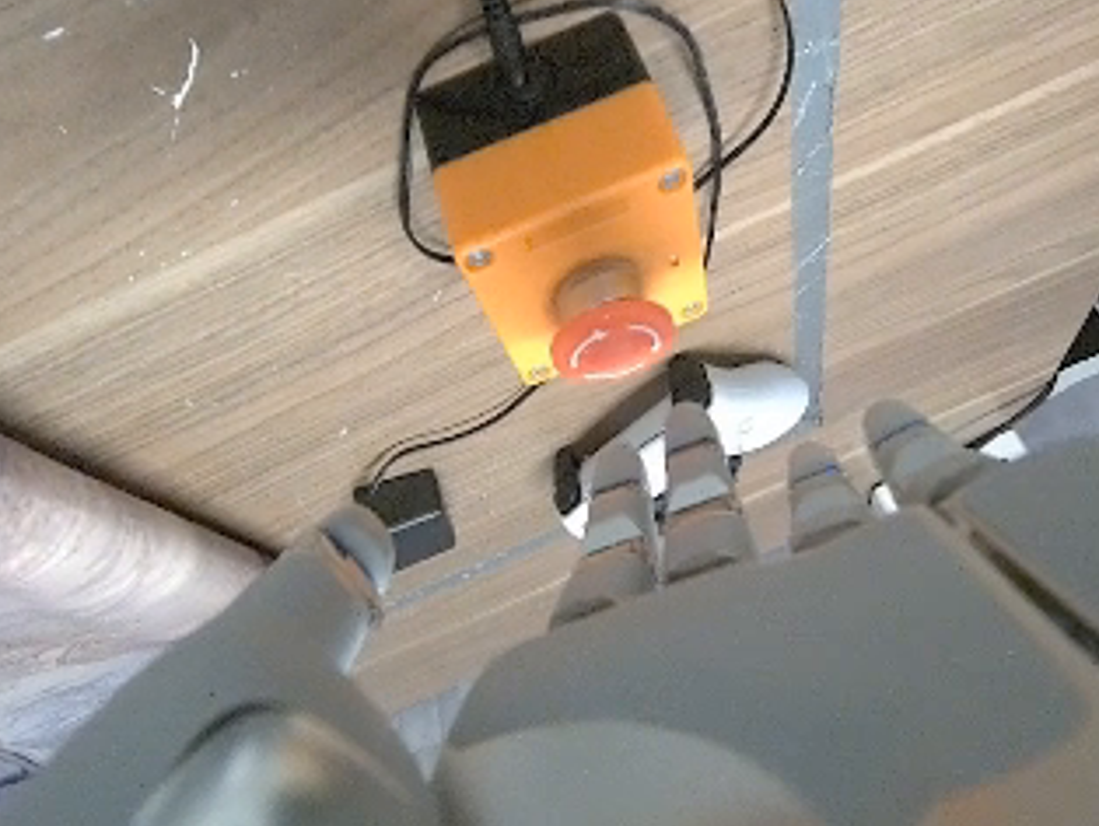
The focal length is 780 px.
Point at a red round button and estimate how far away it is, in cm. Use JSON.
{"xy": [614, 348], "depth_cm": 23.1}
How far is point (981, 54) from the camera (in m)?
0.315
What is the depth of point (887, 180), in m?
0.360
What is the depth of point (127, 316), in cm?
27.9
